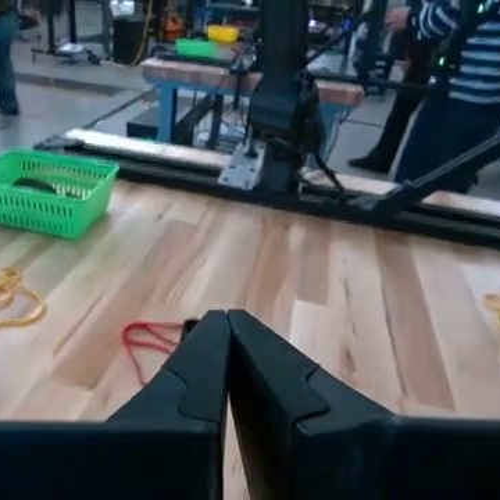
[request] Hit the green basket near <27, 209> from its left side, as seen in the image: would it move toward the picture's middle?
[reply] yes
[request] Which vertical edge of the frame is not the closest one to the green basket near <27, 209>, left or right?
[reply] right
